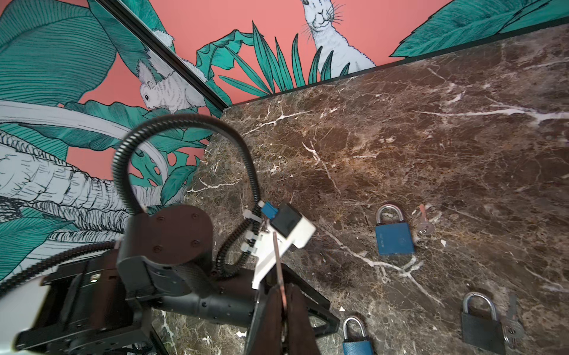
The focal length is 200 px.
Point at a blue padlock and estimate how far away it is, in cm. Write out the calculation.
Position in the image: (392, 234)
Opposite edges: (388, 204), (397, 253)
Apparent span = √((397 - 388)² + (253 - 204)²) = 50 px
Real span ≈ 7.1 cm
Distance = focal length × real span / apparent span = 200 × 7.1 / 50 = 28.4 cm
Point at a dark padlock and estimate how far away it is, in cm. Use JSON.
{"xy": [483, 333], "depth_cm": 20.5}
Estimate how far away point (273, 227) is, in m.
0.221
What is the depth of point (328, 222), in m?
0.365
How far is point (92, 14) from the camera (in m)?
0.559
